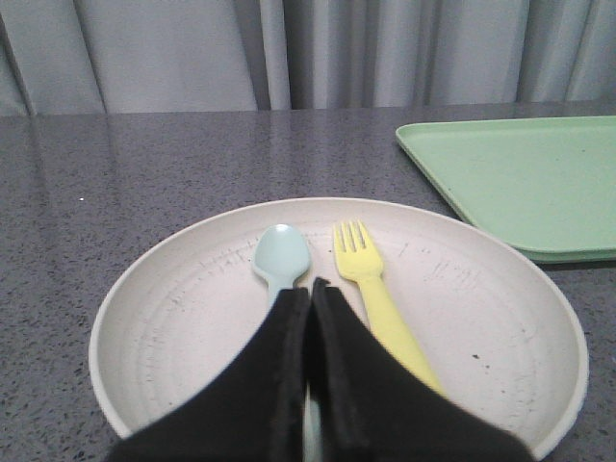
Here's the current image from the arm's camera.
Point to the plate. (501, 319)
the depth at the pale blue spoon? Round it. Approximately 11 inches.
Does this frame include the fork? Yes.
